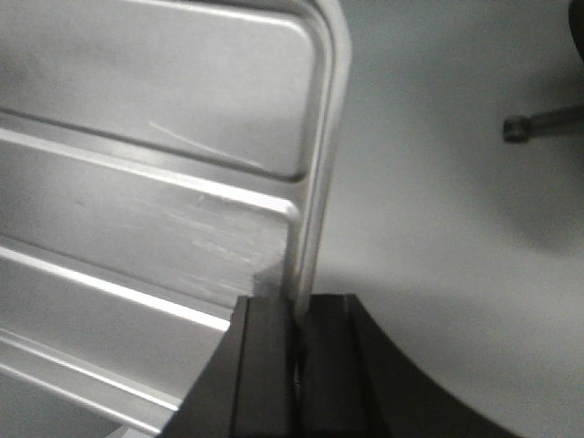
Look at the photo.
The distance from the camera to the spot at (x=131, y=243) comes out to fourteen centimetres.
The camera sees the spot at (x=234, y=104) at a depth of eleven centimetres.
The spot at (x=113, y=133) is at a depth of thirteen centimetres.
